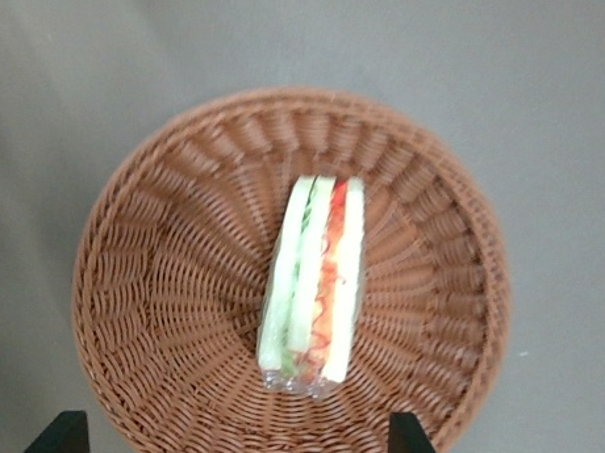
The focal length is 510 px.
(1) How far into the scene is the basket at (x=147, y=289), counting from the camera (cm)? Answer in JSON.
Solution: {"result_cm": 37.8}
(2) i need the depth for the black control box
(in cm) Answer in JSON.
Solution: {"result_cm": null}
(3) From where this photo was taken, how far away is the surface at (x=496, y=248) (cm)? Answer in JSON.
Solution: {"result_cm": 34.4}
